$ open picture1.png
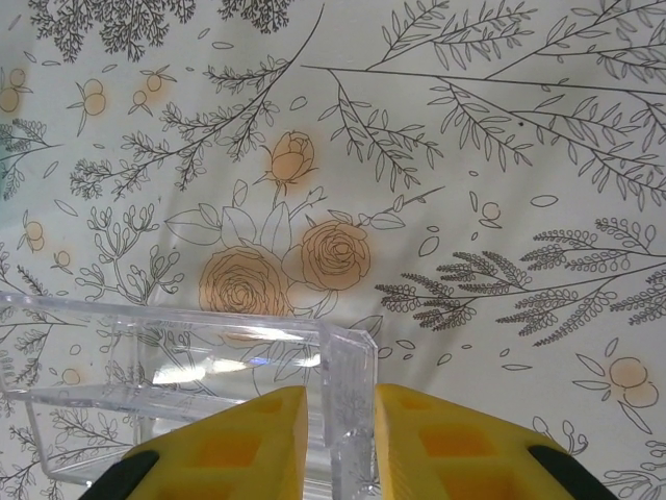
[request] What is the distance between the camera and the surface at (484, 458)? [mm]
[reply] Approximately 60 millimetres.
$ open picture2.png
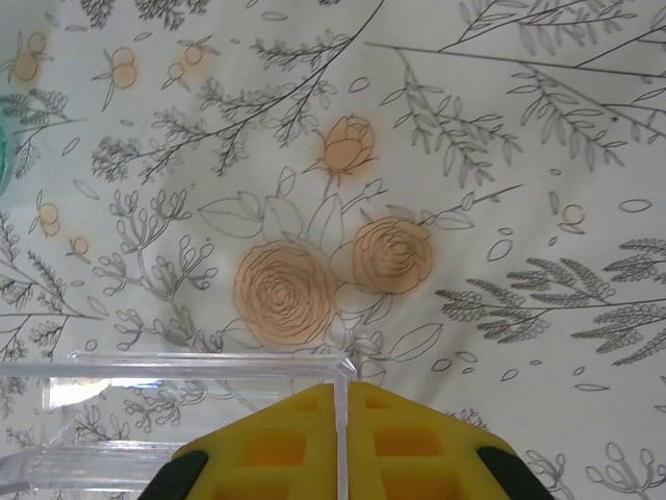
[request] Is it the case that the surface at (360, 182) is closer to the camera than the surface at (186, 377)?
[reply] Yes.
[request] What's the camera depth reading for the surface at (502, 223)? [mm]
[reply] Approximately 127 millimetres.
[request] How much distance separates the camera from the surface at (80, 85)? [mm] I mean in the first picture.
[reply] Approximately 173 millimetres.
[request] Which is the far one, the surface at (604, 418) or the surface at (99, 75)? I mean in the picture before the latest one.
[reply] The surface at (99, 75).
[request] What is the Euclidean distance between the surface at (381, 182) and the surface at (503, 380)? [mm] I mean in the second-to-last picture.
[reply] Approximately 81 millimetres.
